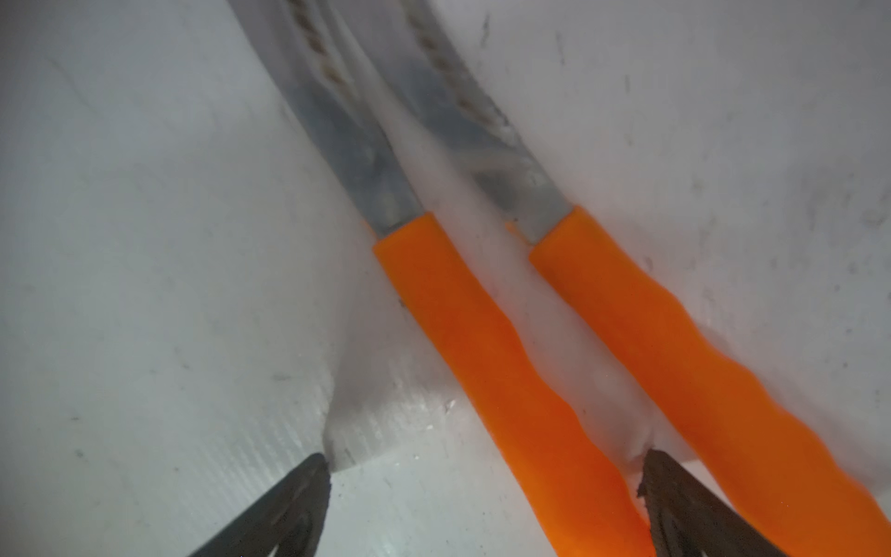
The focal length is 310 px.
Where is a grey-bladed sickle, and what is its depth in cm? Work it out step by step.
Location: (397, 31)
Edge pixels: (426, 127), (480, 88)
Size in the image = √((480 - 426)² + (127 - 88)²) = 67 px
Physical size ≈ 1.3 cm
Depth = focal length · physical size / size in the image = 310 · 1.3 / 67 = 6.0 cm
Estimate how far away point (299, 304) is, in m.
0.077
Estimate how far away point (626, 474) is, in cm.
9.2
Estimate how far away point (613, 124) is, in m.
0.066
